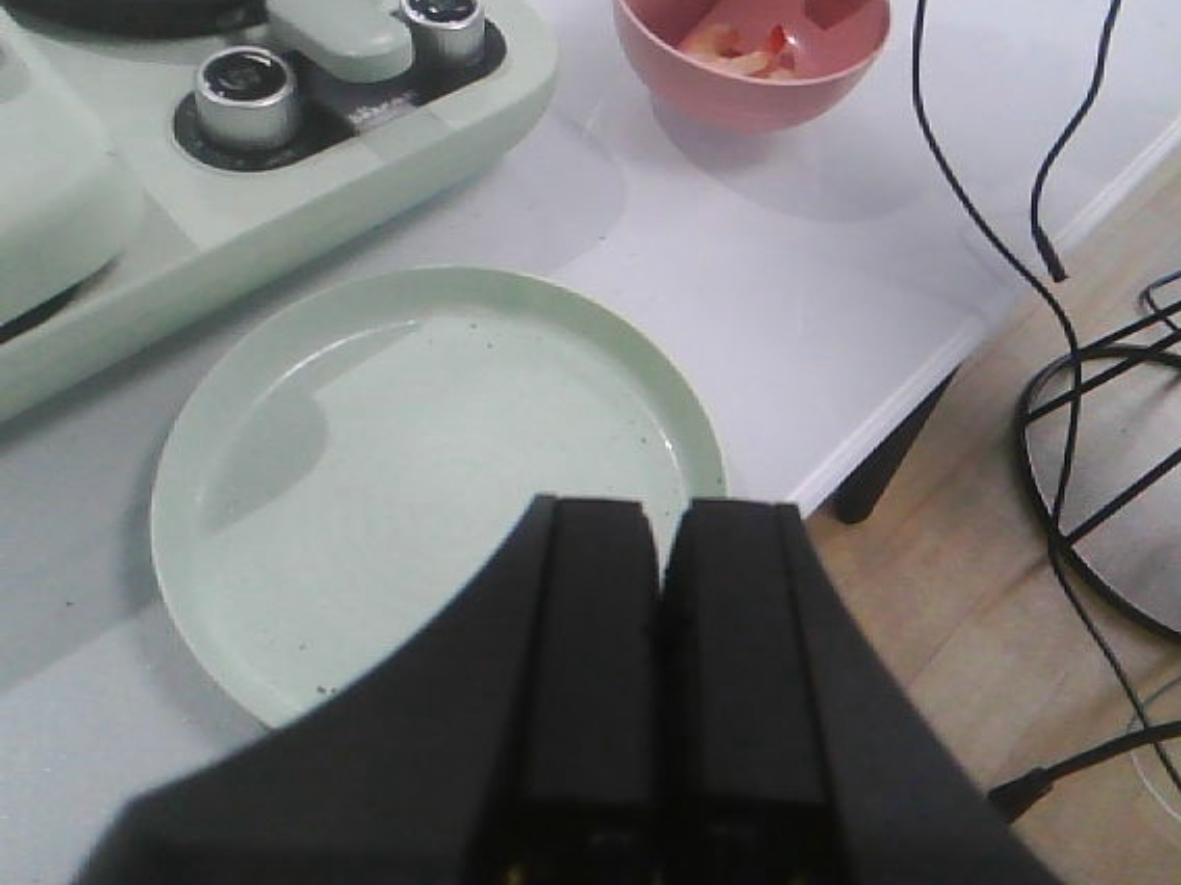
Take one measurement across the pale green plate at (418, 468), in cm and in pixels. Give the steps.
Actual span ≈ 18.4 cm
Edge pixels: (154, 571), (662, 355)
Apparent span = √((662 - 154)² + (571 - 355)²) = 552 px
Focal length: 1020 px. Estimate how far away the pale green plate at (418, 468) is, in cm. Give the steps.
Depth = focal length × actual span / apparent span = 1020 × 18.4 / 552 = 34.0 cm
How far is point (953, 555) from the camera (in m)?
1.290
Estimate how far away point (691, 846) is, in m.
0.070
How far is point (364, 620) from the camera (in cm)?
32.3
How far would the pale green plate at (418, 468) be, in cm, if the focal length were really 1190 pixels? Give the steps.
Depth = focal length × actual span / apparent span = 1190 × 18.4 / 552 = 39.7 cm
